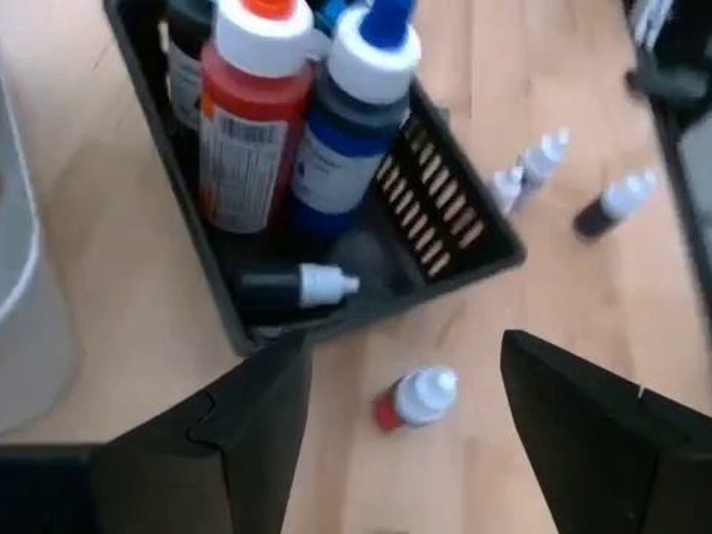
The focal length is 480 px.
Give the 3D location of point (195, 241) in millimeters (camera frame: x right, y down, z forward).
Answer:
(-50, -8, 150)

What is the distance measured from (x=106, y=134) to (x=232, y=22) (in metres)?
0.120

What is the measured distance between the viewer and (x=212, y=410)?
6.9 centimetres

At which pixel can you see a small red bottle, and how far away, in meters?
(417, 396), 0.157 meters

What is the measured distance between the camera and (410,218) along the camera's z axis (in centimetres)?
23.7

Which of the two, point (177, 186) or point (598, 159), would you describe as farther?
point (598, 159)

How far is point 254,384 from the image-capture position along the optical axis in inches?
3.03

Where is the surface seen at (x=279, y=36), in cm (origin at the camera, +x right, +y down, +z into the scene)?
(-2.1, -6.4, 13.4)

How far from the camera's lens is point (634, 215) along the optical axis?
29.8cm

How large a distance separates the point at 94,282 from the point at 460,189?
14.8 centimetres

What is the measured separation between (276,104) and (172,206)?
0.286 feet

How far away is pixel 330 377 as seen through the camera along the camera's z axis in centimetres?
19.4

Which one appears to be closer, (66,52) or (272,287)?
(272,287)

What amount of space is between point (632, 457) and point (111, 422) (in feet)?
0.527

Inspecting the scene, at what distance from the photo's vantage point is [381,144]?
6.58 inches

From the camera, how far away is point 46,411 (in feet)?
0.527

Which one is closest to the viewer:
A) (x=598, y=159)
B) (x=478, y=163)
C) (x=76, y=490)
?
(x=76, y=490)

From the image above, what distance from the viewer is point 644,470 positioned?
60mm
